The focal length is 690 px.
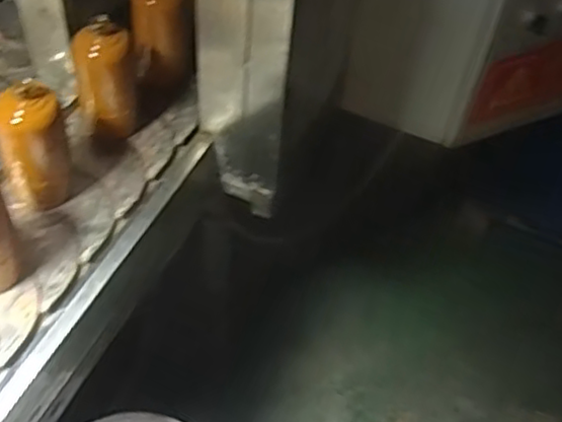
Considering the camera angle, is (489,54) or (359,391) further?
(359,391)

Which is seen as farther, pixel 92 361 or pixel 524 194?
pixel 524 194

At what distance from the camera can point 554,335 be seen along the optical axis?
4.998 ft

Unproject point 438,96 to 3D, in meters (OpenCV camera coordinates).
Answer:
(0.245, -0.181, 1.080)

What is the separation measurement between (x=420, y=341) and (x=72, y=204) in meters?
0.945

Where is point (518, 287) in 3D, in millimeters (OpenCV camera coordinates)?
(512, 158, 1573)

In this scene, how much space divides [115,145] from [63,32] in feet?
0.571

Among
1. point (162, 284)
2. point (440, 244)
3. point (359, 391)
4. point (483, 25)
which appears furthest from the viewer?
point (440, 244)

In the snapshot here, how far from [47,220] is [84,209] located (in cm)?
5.0

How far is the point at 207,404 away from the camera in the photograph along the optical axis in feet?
4.919

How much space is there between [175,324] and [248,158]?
1.136 ft

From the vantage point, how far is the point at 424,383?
1.549 meters

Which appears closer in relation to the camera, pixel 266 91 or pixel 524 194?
pixel 266 91

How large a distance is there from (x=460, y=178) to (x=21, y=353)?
113.3cm

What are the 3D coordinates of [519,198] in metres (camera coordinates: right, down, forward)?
(0.534, -0.036, 1.601)

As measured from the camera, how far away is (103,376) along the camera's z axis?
104.6 centimetres

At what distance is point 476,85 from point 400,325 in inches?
27.79

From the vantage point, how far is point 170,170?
938 mm

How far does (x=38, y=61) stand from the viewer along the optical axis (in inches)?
39.17

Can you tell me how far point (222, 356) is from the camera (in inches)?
59.60

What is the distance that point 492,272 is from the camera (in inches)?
62.90

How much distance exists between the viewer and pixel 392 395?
1.535 m

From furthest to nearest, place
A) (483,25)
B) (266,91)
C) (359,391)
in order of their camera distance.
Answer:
(359,391)
(483,25)
(266,91)
